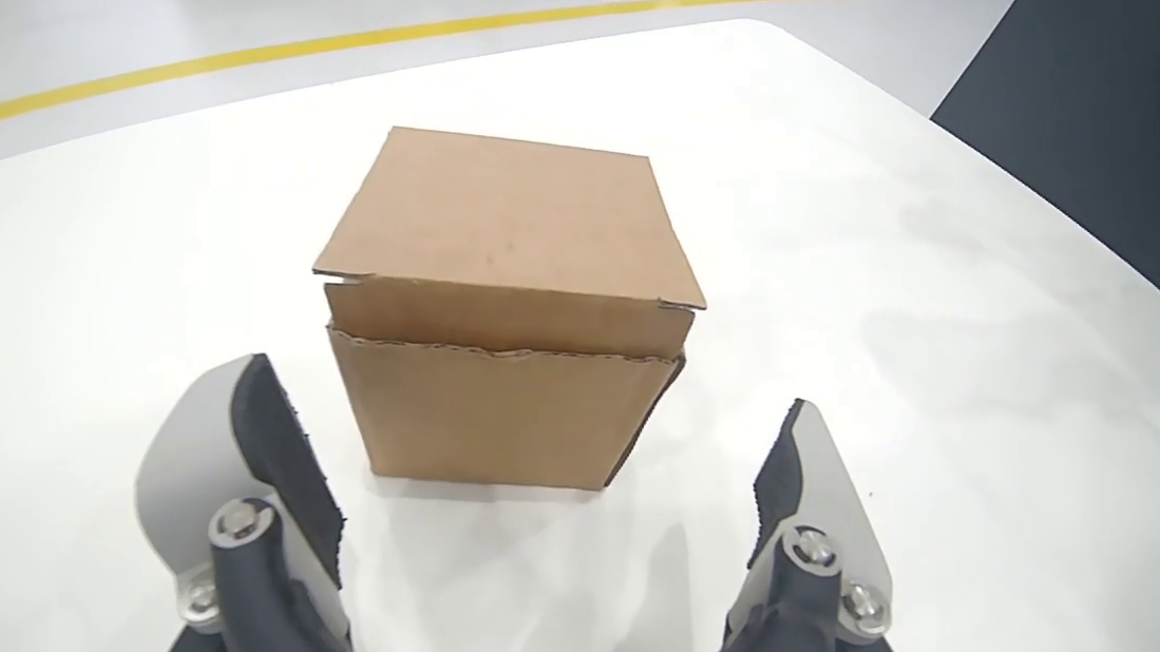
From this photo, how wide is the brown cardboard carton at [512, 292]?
8.0 centimeters
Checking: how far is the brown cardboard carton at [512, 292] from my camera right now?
10.8 centimeters
